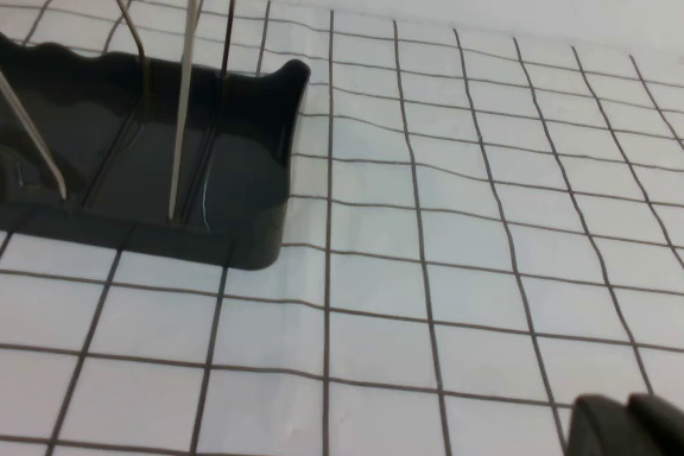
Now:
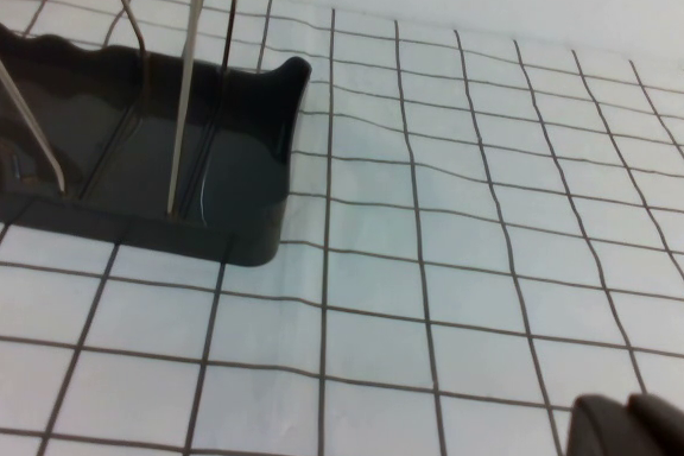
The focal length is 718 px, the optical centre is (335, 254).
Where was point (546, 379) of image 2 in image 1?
[551, 377]
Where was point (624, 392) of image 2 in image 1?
[625, 390]
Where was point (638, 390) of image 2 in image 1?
[642, 386]
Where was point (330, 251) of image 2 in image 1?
[332, 252]
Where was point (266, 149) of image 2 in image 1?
[267, 152]
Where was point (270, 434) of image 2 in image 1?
[274, 436]
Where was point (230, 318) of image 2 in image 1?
[234, 322]
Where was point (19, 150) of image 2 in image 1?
[21, 158]
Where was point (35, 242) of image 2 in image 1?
[38, 250]
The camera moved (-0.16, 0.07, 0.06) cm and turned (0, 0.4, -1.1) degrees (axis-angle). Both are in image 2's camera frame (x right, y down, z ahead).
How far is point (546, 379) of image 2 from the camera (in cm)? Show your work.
Match in image 1: (551, 377)
Lens distortion: small
Without the rotation = (551, 377) rotated by (0, -0.4, 1.1) degrees = (543, 381)
Parallax in x = 543 - 546 = -3 px, too small to triangulate
Depth by eye ≈ 32.2 cm
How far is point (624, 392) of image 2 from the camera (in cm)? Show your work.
Match in image 1: (625, 390)
Lens distortion: small
Without the rotation = (625, 390) rotated by (0, -0.4, 1.1) degrees = (617, 395)
Parallax in x = 617 - 624 = -7 px, too small to triangulate
Depth by eye ≈ 32.6 cm
